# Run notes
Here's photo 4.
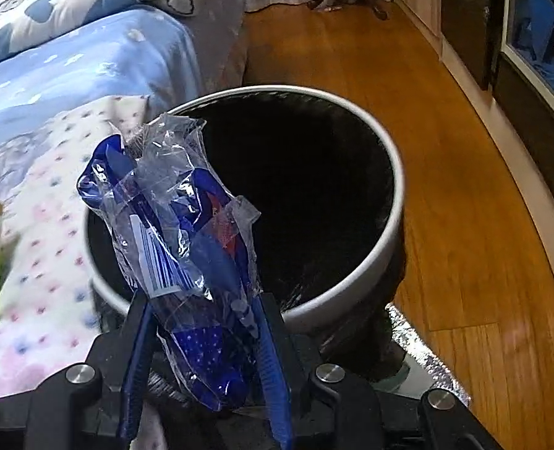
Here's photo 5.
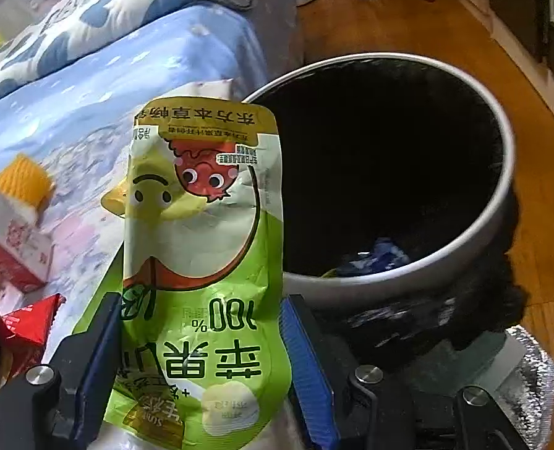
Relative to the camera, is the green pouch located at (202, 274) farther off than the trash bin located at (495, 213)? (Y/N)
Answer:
N
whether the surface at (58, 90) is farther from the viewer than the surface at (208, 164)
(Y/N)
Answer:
Y
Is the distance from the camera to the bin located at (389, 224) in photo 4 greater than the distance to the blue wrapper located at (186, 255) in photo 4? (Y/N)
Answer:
Y
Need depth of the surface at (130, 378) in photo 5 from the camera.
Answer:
It's 104 millimeters away.
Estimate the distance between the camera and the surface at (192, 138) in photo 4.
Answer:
The surface at (192, 138) in photo 4 sits about 124 millimeters away.
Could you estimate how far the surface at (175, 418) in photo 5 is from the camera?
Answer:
Maybe 99 millimeters.
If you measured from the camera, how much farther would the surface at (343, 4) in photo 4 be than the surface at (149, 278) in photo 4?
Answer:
The surface at (343, 4) in photo 4 is 1824 millimeters farther back.
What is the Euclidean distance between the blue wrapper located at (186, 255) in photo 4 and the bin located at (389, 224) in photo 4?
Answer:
Roughly 114 millimeters.
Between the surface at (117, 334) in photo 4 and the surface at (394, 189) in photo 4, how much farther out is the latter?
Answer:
Something like 110 millimeters.
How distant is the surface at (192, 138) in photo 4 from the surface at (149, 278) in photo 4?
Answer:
Approximately 50 millimeters.
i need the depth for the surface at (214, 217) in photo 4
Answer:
Roughly 112 millimeters from the viewpoint.
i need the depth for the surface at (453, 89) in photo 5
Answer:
Depth: 236 millimeters.
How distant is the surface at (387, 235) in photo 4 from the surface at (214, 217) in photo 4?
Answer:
I'd say 100 millimeters.
